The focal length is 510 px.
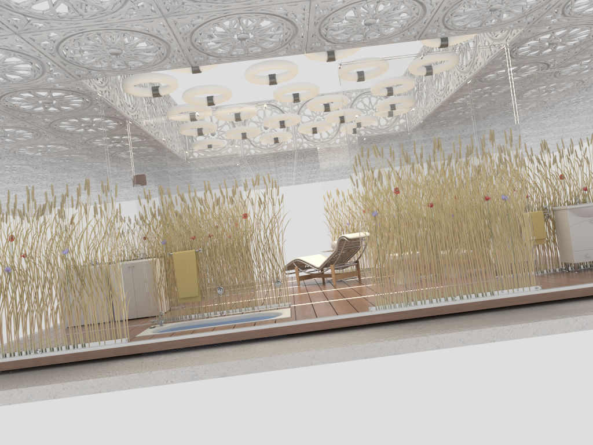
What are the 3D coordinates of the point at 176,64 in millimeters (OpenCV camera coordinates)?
(-1245, -1641, 5322)

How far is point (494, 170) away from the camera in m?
5.35

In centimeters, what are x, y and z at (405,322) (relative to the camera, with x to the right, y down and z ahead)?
(114, 105, 538)

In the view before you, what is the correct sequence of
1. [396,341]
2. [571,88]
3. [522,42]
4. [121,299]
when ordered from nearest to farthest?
[396,341]
[121,299]
[522,42]
[571,88]

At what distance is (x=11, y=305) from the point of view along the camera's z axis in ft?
17.1

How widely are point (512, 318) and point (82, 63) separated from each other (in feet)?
15.8

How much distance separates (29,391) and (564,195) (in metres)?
6.45

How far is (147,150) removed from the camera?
6548 mm

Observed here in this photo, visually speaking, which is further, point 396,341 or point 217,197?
point 217,197

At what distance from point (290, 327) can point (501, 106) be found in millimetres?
3179

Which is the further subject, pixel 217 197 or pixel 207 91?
pixel 207 91

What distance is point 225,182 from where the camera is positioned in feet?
21.5

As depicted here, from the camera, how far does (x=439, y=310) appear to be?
17.4 feet

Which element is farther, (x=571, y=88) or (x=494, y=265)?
(x=571, y=88)

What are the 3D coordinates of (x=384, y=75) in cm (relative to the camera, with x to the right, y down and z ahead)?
(92, -154, 536)

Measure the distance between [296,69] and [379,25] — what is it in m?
1.88

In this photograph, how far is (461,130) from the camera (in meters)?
5.36

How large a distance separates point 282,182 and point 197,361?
516 inches

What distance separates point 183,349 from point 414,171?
10.0 feet

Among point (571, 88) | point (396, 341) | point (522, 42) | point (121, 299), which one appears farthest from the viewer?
point (571, 88)

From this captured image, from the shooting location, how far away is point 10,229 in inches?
207

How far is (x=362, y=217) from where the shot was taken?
5311 mm

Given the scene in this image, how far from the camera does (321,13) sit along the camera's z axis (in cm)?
456
